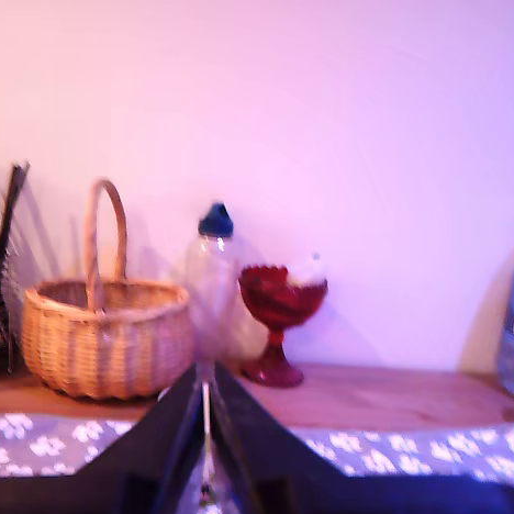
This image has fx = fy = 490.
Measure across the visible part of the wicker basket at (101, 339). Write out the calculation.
Physical size ~ 19.3 cm
Edge pixels: (24, 358), (138, 280)
Size in pixels = sqrt((138 - 24)**2 + (358 - 280)**2) = 138 px
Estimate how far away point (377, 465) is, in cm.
51.9
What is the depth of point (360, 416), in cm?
62.5
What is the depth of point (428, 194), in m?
0.729
